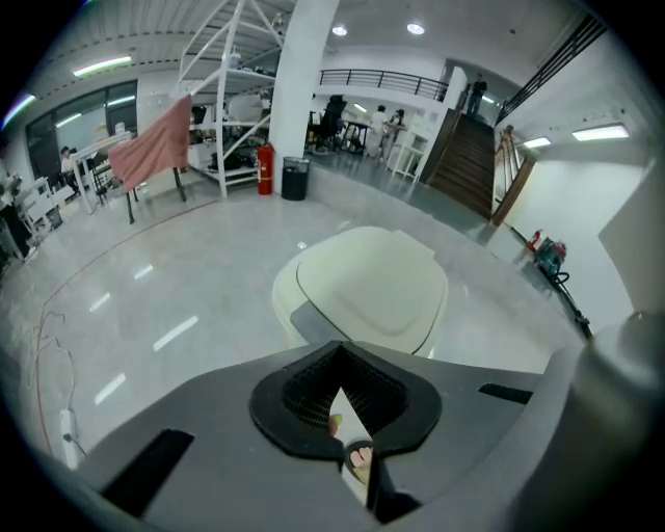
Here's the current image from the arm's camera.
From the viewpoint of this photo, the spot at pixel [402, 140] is 1.76 m away.
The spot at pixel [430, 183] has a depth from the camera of 2.15 m.
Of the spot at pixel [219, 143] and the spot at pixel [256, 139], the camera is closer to the spot at pixel [219, 143].
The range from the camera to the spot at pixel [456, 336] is 0.62 m.
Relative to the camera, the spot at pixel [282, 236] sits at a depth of 0.88 m.
